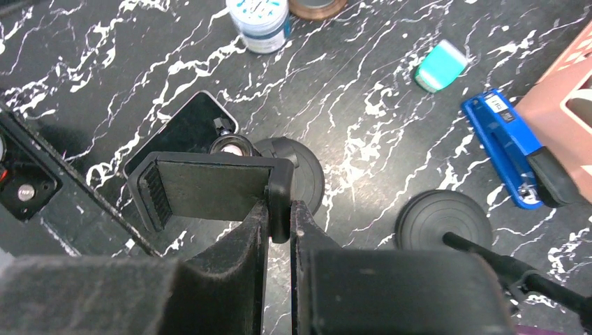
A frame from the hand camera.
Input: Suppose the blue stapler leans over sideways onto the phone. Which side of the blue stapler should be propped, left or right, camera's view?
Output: left
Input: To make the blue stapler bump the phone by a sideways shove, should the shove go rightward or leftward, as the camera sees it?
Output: leftward
